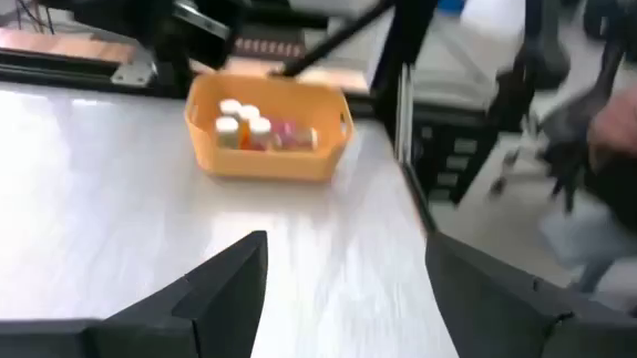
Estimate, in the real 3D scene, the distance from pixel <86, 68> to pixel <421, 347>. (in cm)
The estimated distance from pixel <421, 347> to pixel <86, 68> is 62.6 cm.
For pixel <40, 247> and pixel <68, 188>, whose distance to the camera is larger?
Between pixel <40, 247> and pixel <68, 188>, the object deeper in the scene is pixel <68, 188>.
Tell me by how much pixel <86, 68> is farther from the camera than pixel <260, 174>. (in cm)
Along the optical axis, pixel <86, 68> lies beyond pixel <260, 174> by 12.2 cm.
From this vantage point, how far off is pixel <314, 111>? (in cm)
The distance between the camera and pixel <314, 111> comes out to 53.7 cm.
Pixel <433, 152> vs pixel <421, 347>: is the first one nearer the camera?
No
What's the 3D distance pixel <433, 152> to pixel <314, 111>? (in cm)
Straight-line distance, pixel <433, 152> to pixel <314, 111>: 26.9 cm.
